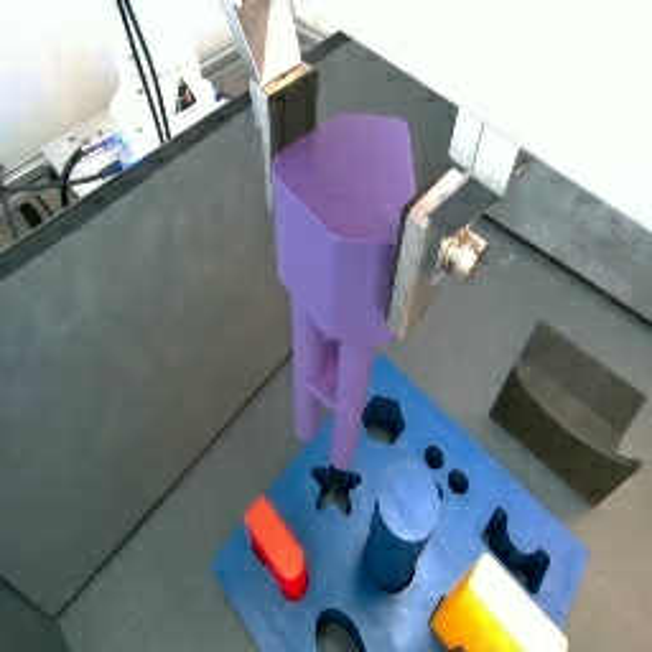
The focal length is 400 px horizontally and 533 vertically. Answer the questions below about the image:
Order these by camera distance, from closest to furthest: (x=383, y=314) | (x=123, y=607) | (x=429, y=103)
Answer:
(x=383, y=314)
(x=123, y=607)
(x=429, y=103)

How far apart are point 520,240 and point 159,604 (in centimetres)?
57.4

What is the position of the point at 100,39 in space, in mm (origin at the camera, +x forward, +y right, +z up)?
(784, -433, 431)

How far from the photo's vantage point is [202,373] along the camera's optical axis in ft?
1.401

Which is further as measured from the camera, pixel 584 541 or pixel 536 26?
pixel 584 541

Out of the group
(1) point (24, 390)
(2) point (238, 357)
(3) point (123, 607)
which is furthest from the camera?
(2) point (238, 357)

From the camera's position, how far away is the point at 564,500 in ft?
1.329

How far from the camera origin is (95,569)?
37.3 cm

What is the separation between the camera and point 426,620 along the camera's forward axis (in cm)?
31.2

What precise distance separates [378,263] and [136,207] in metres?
0.331

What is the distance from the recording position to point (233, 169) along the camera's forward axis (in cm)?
44.4

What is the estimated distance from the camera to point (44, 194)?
0.791 metres

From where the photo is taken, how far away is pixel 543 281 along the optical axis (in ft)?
1.794

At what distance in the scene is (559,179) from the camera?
553mm

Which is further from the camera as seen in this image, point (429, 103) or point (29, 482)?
point (429, 103)

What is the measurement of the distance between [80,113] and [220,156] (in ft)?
1.836

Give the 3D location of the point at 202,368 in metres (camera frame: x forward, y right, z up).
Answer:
(0.427, -0.124, -0.032)

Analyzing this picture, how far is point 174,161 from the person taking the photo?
1.332 feet

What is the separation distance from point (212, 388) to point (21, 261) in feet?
0.630

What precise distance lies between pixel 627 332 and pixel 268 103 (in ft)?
1.826

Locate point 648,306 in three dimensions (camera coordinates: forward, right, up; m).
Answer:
(0.502, 0.419, 0.021)

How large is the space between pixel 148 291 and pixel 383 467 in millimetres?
262
